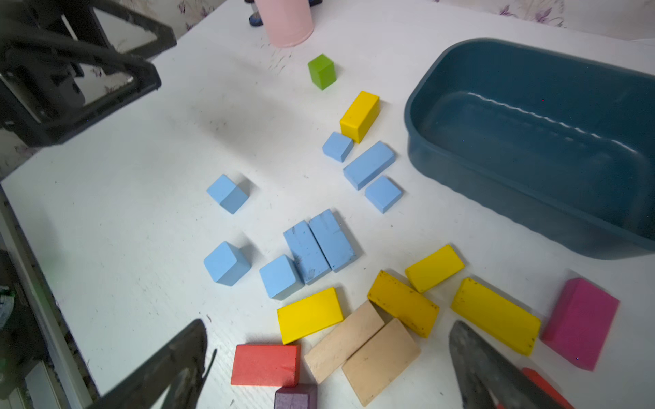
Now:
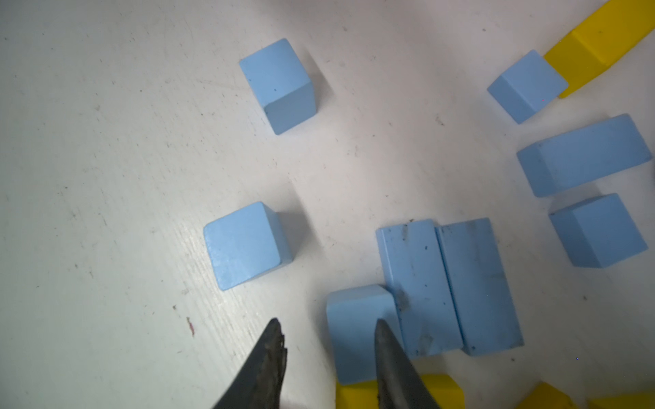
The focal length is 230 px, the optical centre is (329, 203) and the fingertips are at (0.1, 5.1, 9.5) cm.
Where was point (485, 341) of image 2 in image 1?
[338, 260]
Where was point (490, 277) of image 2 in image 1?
[335, 233]
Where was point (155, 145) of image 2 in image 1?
[177, 242]
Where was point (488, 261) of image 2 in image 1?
[332, 226]
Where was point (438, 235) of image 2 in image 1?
[308, 224]
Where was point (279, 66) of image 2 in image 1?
[223, 185]
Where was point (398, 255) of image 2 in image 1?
[292, 241]
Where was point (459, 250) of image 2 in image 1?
[318, 227]
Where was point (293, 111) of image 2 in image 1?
[235, 201]
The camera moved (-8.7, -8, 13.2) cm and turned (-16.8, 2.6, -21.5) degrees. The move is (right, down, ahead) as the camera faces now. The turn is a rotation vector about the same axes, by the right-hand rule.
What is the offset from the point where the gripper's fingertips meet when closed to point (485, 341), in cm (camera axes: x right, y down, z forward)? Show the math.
Match in image 1: (338, 260)
Lens distortion: small
With the camera's turn undone = (338, 260) rotated by (16.8, -2.6, 21.5) degrees = (319, 190)
Parallax in x = 319 − 485 = -166 px
Pixels from centre = 319 − 329 = -10 px
Depth = (focal length × move right − pixels from centre × move ahead) / parallax = (230 × (-8.7) − (-10) × 13.2) / (-166) = (-2001 − (-132)) / (-166) = -1869 / (-166) = 11.3 cm
Right of the camera ≈ 7.7 cm
Down from the camera ≈ 6.4 cm
Offset = (right, down, depth) − fingertips = (7.7, 6.4, 11.3) − (0.1, 5.1, 9.5) = (7.6, 1.3, 1.8) cm
If I closed now, would that point be between the fingertips? no
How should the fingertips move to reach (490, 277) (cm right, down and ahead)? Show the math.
Match in image 1: (335, 233)
Lens distortion: small
With the camera's turn undone = (335, 233) rotated by (16.8, -2.6, 21.5) degrees = (326, 165)
Parallax in x = 326 − 490 = -164 px
Pixels from centre = 326 − 329 = -3 px
Depth = (focal length × move right − pixels from centre × move ahead) / parallax = (230 × (-8.7) − (-3) × 13.2) / (-164) = (-2001 − (-39.6)) / (-164) = -1961.4 / (-164) = 12.0 cm
Right of the camera ≈ 8.4 cm
Down from the camera ≈ 3.7 cm
Offset = (right, down, depth) − fingertips = (8.4, 3.7, 12.0) − (0.1, 5.1, 9.5) = (8.3, -1.4, 2.5) cm
If I closed now, would that point be between the fingertips? no
